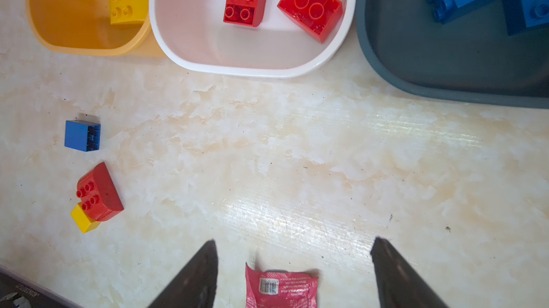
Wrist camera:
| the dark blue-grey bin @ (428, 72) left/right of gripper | Right. |
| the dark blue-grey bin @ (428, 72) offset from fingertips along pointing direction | 12.9 centimeters. |
